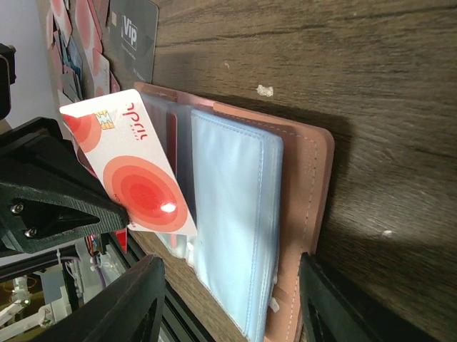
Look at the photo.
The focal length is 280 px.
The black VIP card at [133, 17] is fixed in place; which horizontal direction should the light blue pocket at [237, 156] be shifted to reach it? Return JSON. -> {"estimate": "left"}
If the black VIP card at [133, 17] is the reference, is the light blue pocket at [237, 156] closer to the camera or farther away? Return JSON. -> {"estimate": "closer"}
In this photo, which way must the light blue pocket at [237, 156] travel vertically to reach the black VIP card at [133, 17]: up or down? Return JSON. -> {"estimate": "up"}
